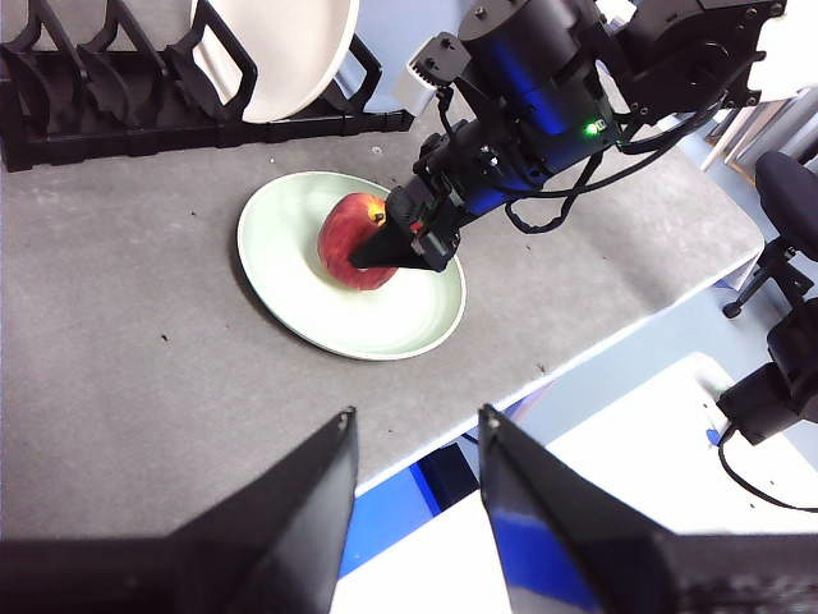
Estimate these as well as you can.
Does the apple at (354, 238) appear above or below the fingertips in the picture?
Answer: The apple at (354, 238) appears above the fingertips in the picture.
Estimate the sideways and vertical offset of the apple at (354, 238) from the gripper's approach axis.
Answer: The gripper should go 4.8 cm left and 3.2 cm down.
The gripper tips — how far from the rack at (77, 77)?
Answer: I estimate 42.1 cm.
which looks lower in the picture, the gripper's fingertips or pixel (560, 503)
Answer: Pixel (560, 503) is lower in the picture.
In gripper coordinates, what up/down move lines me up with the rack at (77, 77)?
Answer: The TCP, moving up or down in gripper coordinates to center on the rack at (77, 77), needs to go 8.0 cm up.
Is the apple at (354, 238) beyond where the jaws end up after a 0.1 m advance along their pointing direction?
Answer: yes
